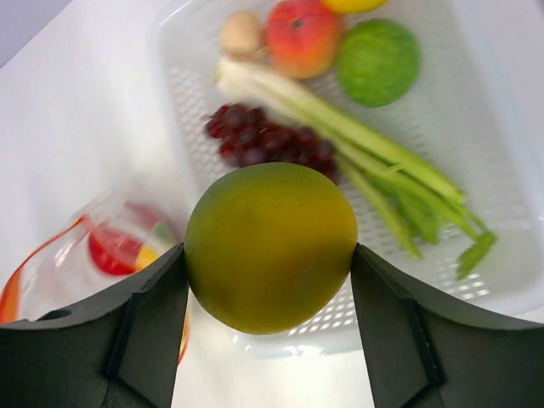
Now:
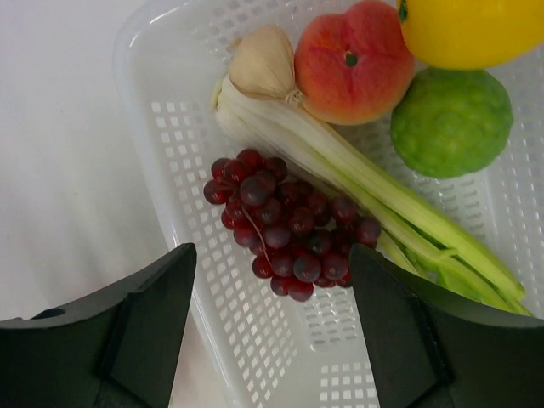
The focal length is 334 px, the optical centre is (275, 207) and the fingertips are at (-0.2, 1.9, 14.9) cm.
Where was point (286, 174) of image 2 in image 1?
[265, 118]
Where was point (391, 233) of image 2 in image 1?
[350, 159]
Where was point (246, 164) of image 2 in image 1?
[235, 109]
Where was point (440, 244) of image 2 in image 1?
[387, 162]
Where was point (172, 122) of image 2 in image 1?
[185, 84]
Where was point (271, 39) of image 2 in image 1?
[243, 16]
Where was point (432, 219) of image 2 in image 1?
[376, 141]
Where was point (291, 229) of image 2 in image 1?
[264, 149]
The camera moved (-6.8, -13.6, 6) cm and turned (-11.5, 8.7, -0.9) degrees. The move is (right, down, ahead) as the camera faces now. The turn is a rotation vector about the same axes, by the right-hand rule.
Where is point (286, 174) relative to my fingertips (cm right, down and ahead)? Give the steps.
Same point in image 1: (265, 118)
Lens distortion: small
With the camera's turn undone = (265, 118) rotated by (11.5, -8.7, 0.9) degrees = (213, 38)
Parallax in y = 38 - 174 = -136 px
Pixels from centre = 38 - 207 = -169 px
Depth = (focal length × move down - pixels from centre × move ahead) / parallax = (334 × (-13.6) - (-169) × 6) / (-136) = (-4542.4 - (-1014)) / (-136) = -3528.4 / (-136) = 25.9 cm
Right of the camera = (x - centre x) × depth / focal length = (286 - 275) × 25.9 / 334 = 0.9 cm
Down from the camera = (y - centre y) × depth / focal length = (174 - 207) × 25.9 / 334 = -2.6 cm
From the fingertips = (right, down, depth) - fingertips = (0.9, -2.6, 25.9) - (-0.2, 1.9, 14.9) = (1.1, -4.5, 11.0) cm
Between the fingers? no
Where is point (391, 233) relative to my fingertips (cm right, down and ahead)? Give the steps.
Same point in image 1: (350, 159)
Lens distortion: small
With the camera's turn undone = (350, 159) rotated by (11.5, -8.7, 0.9) degrees = (302, 90)
Parallax in y = 90 - 233 = -143 px
Pixels from centre = 90 - 207 = -117 px
Depth = (focal length × move down - pixels from centre × move ahead) / parallax = (334 × (-13.6) - (-117) × 6) / (-143) = (-4542.4 - (-702)) / (-143) = -3840.4 / (-143) = 26.9 cm
Right of the camera = (x - centre x) × depth / focal length = (391 - 275) × 26.9 / 334 = 9.3 cm
Down from the camera = (y - centre y) × depth / focal length = (233 - 207) × 26.9 / 334 = 2.1 cm
From the fingertips = (right, down, depth) - fingertips = (9.3, 2.1, 26.9) - (-0.2, 1.9, 14.9) = (9.5, 0.2, 12.0) cm
Between the fingers? no
